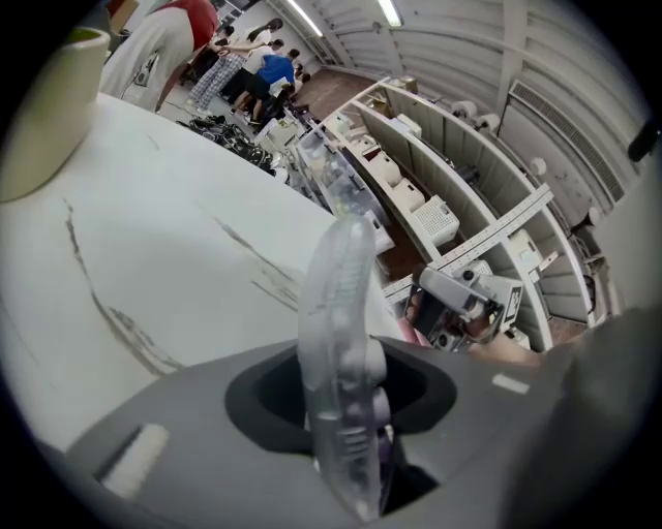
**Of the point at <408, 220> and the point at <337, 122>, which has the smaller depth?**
the point at <408, 220>

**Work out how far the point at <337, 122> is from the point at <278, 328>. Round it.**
2.0 meters

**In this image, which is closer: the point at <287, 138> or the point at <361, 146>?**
the point at <361, 146>

